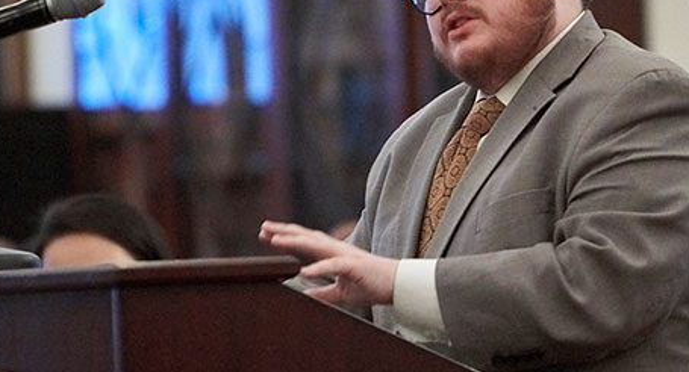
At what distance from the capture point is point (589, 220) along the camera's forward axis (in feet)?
17.3

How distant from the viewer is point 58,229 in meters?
8.85

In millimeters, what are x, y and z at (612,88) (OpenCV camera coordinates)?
(374, -136, 5615)

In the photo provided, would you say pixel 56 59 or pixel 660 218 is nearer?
pixel 660 218

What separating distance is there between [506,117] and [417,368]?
1.04 meters

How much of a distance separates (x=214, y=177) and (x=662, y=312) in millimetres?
14850

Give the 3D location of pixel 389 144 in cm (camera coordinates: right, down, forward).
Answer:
(7, -7, 651)

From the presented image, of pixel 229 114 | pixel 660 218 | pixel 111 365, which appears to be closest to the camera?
pixel 111 365

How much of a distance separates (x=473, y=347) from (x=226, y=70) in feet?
47.8

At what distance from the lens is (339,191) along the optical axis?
62.6 ft

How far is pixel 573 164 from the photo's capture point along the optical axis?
5.52m

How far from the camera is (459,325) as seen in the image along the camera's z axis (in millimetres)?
5246

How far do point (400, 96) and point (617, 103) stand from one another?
12853 millimetres

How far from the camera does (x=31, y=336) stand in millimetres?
4699

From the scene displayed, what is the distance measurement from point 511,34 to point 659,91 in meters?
0.36

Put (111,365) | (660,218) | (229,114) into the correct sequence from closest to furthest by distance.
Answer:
(111,365), (660,218), (229,114)

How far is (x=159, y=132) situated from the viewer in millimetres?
20453

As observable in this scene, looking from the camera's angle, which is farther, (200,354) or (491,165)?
(491,165)

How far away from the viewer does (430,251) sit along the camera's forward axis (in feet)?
18.9

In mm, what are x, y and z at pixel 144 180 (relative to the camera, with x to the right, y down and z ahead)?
(-1019, -27, 20581)

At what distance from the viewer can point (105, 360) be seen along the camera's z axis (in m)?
4.50

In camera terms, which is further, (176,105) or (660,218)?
(176,105)

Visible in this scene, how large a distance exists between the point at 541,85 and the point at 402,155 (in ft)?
1.97
